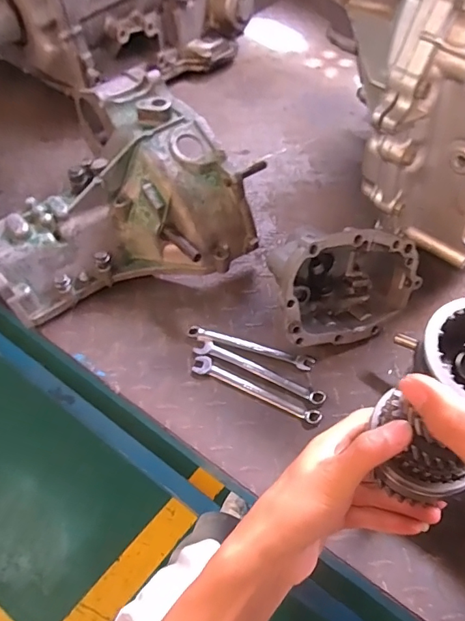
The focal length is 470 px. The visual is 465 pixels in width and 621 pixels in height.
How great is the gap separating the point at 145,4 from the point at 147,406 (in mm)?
686

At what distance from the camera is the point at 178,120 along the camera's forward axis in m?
0.614

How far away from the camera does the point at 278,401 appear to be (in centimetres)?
52.2

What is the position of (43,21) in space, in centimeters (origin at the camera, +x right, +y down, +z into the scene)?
(-24.9, -38.7, 78.0)

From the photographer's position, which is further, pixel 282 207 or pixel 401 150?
pixel 282 207

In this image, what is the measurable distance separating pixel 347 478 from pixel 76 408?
2.849 feet

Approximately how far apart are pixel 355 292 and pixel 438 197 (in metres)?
0.150

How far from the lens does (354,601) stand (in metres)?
0.819

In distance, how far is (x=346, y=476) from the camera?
26.1cm

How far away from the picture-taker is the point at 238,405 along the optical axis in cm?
52.0

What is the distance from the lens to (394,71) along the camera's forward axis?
17.88 inches

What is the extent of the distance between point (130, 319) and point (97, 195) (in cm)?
14.6

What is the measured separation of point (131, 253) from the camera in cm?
64.0

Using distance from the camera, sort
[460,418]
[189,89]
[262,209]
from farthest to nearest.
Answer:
[189,89], [262,209], [460,418]

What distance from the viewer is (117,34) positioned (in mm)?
844

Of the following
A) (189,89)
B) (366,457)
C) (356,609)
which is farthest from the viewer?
(189,89)

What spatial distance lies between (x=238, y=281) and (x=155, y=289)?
0.351 ft

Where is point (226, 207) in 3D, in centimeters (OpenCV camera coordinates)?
(0.0, -12.0, 61.4)

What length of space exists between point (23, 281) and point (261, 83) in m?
0.624

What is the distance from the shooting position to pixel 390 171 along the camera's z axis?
520 mm

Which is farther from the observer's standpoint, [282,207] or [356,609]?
[356,609]

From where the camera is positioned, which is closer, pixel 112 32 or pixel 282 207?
pixel 282 207

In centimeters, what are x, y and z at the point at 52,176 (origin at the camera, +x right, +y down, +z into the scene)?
(-26.1, -19.0, 80.8)
